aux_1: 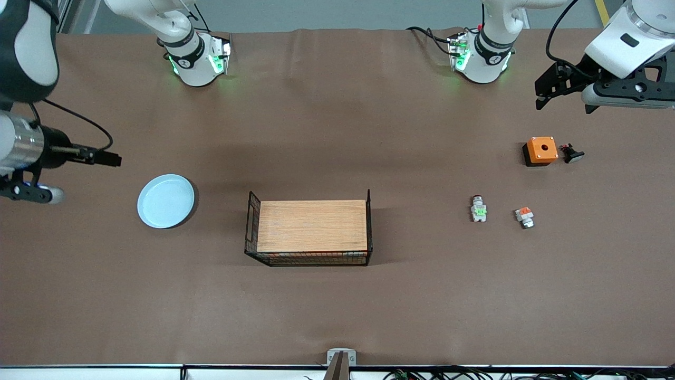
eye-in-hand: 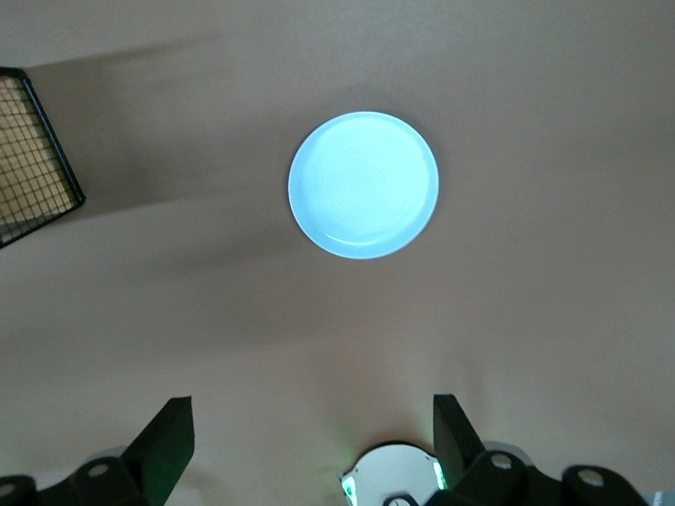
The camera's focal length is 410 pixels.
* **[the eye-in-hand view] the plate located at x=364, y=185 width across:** 18.9 centimeters.
